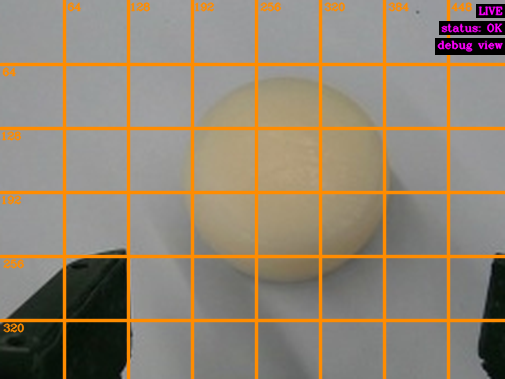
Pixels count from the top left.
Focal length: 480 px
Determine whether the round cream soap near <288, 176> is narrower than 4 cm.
no

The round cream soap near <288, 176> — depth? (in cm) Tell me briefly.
Roughly 14.5 cm from the viewpoint.

